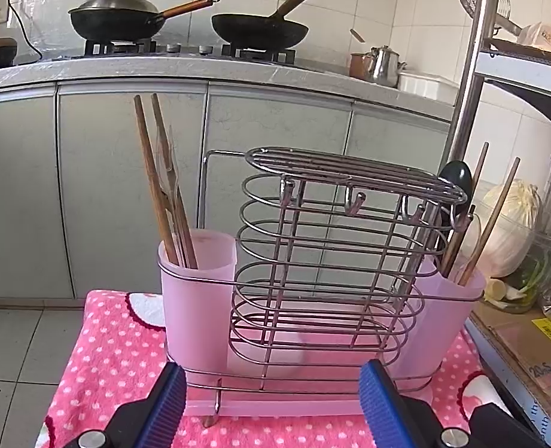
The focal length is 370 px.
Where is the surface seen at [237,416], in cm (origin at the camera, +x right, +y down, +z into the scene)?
(-3.7, 18.4, 31.9)

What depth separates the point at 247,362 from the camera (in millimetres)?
338

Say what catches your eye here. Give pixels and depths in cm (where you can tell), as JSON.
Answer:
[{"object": "counter", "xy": [189, 69], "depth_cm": 84.7}, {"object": "wire utensil rack", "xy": [326, 264]}]

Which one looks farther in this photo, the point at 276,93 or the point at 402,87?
the point at 402,87

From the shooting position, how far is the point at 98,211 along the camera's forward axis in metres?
0.951

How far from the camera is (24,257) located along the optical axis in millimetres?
944

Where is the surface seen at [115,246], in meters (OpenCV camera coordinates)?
(-0.469, 0.057, 1.009)

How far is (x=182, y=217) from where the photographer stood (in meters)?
0.275

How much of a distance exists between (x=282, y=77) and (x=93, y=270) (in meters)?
0.777

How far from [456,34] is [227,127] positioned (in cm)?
86.2

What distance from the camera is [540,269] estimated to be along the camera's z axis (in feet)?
1.646

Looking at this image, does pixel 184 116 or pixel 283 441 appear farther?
pixel 184 116

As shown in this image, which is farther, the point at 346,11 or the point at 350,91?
the point at 346,11

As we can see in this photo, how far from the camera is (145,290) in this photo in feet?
3.607

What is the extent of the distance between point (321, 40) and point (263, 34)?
485 mm

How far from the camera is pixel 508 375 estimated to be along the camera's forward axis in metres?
0.410

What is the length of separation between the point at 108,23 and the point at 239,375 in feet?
3.510

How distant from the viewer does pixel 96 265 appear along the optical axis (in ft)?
3.347
